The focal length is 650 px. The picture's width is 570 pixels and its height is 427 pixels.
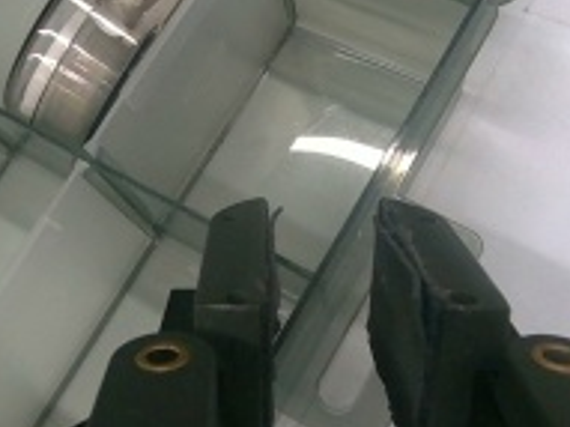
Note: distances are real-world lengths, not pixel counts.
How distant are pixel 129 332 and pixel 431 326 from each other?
9.3cm

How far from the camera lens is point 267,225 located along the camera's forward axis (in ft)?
0.310

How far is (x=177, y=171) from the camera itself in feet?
0.492

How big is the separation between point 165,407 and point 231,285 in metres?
0.019

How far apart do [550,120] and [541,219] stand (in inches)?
0.95

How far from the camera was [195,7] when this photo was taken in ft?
0.413

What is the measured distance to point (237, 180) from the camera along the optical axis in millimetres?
156

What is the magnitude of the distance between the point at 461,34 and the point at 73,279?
8.7cm

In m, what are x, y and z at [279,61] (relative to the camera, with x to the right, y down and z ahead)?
(-0.002, -0.038, 0.165)

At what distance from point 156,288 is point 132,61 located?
0.053 m

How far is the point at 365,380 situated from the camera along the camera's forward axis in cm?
13.7

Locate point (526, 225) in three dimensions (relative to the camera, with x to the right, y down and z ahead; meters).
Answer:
(0.053, 0.003, 0.143)

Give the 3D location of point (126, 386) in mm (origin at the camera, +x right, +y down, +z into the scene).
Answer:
(-17, 18, 67)

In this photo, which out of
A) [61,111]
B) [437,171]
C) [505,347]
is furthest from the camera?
[437,171]

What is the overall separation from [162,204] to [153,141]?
2.0 cm

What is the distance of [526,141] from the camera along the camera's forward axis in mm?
149

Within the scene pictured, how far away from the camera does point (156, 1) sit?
0.419 ft

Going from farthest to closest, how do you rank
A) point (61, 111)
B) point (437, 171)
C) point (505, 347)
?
point (437, 171), point (61, 111), point (505, 347)

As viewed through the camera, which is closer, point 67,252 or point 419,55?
point 67,252

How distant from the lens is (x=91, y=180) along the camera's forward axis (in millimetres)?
121

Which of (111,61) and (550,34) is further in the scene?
(550,34)

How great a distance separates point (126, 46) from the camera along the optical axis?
0.408 feet

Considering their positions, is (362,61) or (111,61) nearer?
(111,61)
